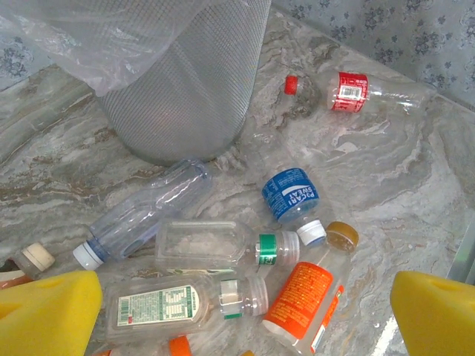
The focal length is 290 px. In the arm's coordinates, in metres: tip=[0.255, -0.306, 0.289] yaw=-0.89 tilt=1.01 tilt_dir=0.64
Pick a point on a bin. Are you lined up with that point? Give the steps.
Bin: at (185, 89)
Where the gripper would land if lowered straight down: (232, 340)
Offset right in the picture ~ -0.054 m
Offset up in the picture ~ 0.215 m
Picture right, in the arm's axes = (cos(yaw), sin(yaw)) = (cos(-0.89), sin(-0.89)) = (0.629, -0.777)
Picture up, in the arm's axes = (-sin(yaw), cos(yaw)) = (0.777, 0.629)
Move = offset right * picture right + offset up * picture up = -0.054 * (0.629, -0.777) + 0.215 * (0.777, 0.629) = (0.133, 0.177) m
New position = tip + move = (0.255, -0.306) + (0.133, 0.177) = (0.388, -0.129) m
Length of the move = sqrt(0.133**2 + 0.177**2) = 0.221 m
Lined up (within 0.02 m)? 0.221 >= 0.02, so no
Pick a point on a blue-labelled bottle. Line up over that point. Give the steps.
Blue-labelled bottle: at (291, 194)
Where the gripper would land if lowered straight down: (232, 340)
Offset right in the picture ~ 0.066 m
Offset up in the picture ~ 0.150 m
Picture right, in the arm's axes = (cos(yaw), sin(yaw)) = (cos(-0.89), sin(-0.89)) = (0.629, -0.777)
Picture up, in the arm's axes = (-sin(yaw), cos(yaw)) = (0.777, 0.629)
Move = offset right * picture right + offset up * picture up = 0.066 * (0.629, -0.777) + 0.150 * (0.777, 0.629) = (0.158, 0.043) m
New position = tip + move = (0.255, -0.306) + (0.158, 0.043) = (0.413, -0.263) m
Length of the move = sqrt(0.158**2 + 0.043**2) = 0.164 m
Already lined up (within 0.02 m)? 0.164 >= 0.02, so no
